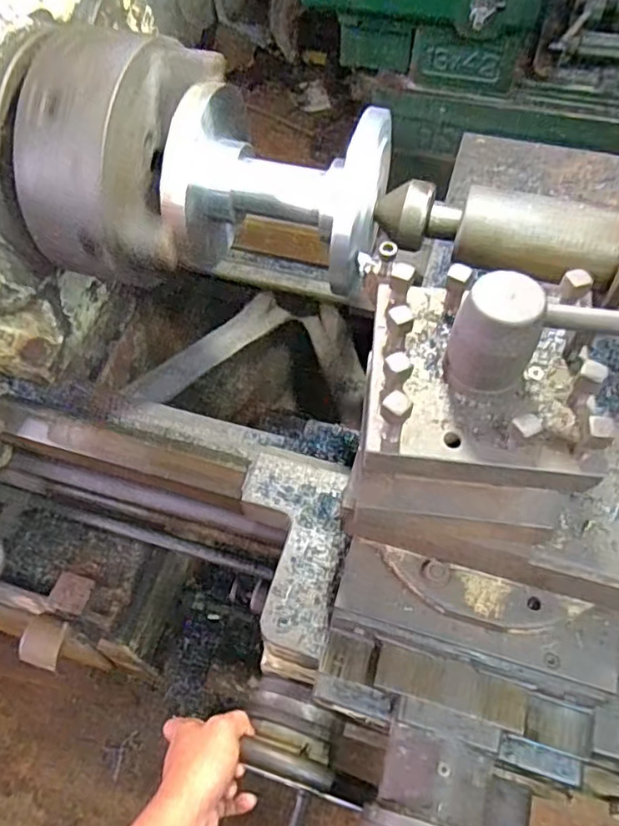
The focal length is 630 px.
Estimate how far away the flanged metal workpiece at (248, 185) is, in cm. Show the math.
Endpoints: (163, 153), (386, 191)
True size ≈ 20.3 cm
Size in pixels = √((386 − 163)² + (191 − 153)²) = 226 px
Distance = focal length × true size ÷ size in pixels = 630 × 20.3 ÷ 226 = 56.6 cm
